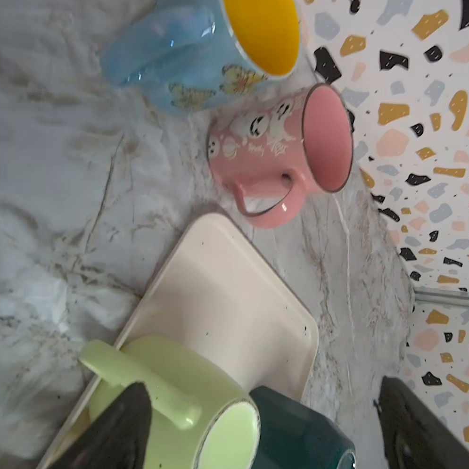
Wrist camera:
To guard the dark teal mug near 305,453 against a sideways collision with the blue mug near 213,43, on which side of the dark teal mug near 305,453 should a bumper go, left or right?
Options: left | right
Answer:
left
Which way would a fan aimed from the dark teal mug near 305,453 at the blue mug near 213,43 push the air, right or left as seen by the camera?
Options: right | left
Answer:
left
